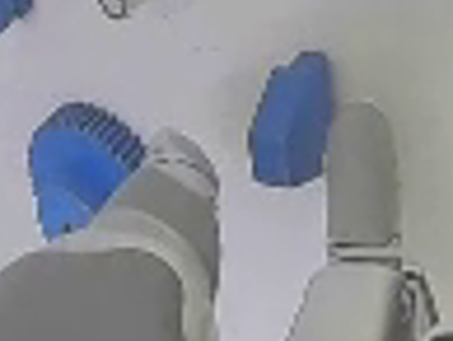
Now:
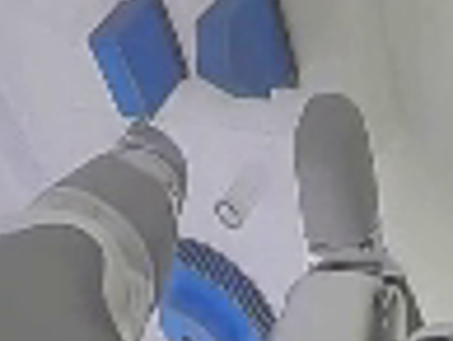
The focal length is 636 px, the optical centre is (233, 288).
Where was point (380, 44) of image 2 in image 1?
out of view
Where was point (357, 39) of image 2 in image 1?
out of view
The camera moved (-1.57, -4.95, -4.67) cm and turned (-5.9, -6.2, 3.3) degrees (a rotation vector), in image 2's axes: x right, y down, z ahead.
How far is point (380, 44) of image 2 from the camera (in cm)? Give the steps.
Same point in image 1: out of view, so can't triangulate
Estimated depth ≈ 12.7 cm
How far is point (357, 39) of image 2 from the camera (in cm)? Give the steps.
Same point in image 1: out of view, so can't triangulate
Estimated depth ≈ 12.9 cm
